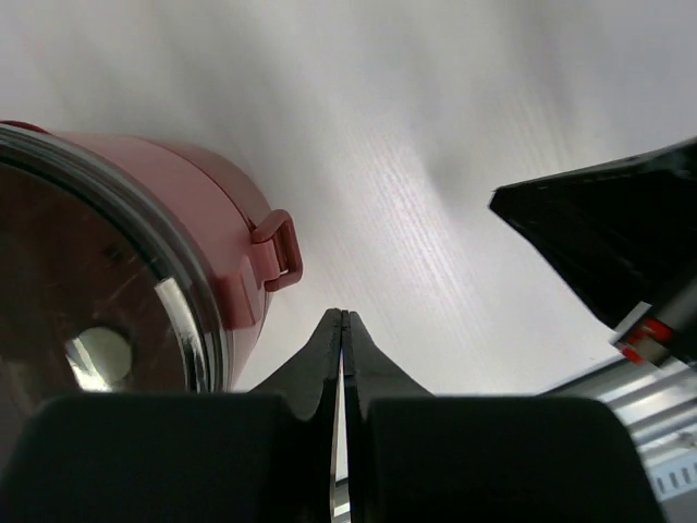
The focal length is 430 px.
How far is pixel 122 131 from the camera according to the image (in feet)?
0.933

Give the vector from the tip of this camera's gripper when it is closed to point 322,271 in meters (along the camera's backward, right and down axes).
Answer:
(-0.166, -0.018, -0.015)

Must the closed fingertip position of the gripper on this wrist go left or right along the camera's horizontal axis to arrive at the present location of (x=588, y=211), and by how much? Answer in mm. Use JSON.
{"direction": "right", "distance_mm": 99}

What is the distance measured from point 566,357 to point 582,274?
19.2cm

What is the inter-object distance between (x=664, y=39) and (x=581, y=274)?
0.218 meters

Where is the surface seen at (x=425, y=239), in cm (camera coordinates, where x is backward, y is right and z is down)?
(-31.1, 5.5, -1.9)

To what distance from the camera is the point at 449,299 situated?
32.4 centimetres

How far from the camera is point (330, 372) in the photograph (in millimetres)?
90

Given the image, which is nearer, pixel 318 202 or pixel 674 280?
pixel 674 280

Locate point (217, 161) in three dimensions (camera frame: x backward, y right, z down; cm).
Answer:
(-25.9, -8.1, -6.3)

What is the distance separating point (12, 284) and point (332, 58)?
22.5 cm

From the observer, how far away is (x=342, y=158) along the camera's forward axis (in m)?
0.294

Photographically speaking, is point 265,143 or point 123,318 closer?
point 123,318

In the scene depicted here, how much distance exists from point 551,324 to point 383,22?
252mm

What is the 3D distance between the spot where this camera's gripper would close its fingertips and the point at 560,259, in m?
0.105

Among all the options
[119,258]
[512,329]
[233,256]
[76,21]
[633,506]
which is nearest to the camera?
[633,506]

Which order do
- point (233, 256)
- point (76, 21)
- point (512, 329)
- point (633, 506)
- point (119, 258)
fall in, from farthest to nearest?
point (512, 329), point (76, 21), point (233, 256), point (119, 258), point (633, 506)

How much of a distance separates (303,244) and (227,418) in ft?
0.914

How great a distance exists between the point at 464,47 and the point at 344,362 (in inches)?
10.14

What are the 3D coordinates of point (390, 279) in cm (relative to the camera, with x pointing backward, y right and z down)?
(-31.8, 3.0, 1.0)

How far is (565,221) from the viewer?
18.1 cm

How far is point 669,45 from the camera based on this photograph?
11.15 inches

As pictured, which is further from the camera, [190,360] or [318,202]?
[318,202]

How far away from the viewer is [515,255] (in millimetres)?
317

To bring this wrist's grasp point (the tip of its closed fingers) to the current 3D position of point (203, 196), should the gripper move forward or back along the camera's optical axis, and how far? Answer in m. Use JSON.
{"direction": "forward", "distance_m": 0.028}

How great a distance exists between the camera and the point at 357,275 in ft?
1.038

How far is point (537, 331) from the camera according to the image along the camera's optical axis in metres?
0.334
